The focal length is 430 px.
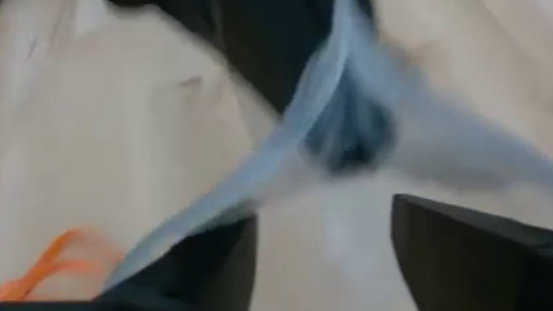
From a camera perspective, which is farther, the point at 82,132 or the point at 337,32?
the point at 82,132

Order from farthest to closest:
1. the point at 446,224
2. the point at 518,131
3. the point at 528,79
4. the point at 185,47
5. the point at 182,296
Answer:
1. the point at 185,47
2. the point at 528,79
3. the point at 518,131
4. the point at 446,224
5. the point at 182,296

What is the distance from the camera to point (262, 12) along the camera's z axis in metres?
0.067

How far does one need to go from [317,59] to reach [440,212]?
44 mm

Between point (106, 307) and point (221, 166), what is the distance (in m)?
0.221

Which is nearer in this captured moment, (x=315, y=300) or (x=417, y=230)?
(x=417, y=230)

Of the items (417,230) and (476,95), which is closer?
(417,230)

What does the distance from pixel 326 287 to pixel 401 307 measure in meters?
0.036

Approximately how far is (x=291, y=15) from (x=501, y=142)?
230 millimetres

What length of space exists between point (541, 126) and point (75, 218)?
280 millimetres

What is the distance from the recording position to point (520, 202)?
231 millimetres

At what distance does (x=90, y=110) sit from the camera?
290 mm

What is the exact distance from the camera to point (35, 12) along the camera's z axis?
1.158 feet

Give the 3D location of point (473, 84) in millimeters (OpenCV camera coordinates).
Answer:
(130, -47, 280)

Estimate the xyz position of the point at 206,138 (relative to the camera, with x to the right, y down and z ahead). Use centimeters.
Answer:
(-4.4, -1.1, 27.1)

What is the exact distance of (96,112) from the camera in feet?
0.947

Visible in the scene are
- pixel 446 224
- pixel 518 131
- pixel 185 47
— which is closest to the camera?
pixel 446 224

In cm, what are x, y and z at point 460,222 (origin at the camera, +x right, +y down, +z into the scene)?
(3.4, 1.2, 8.1)

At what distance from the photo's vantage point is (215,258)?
0.072 m

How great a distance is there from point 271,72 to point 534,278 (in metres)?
0.049

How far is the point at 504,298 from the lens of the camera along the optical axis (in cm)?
6.1

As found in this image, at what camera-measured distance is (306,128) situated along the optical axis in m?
0.065

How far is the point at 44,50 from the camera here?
32.7cm
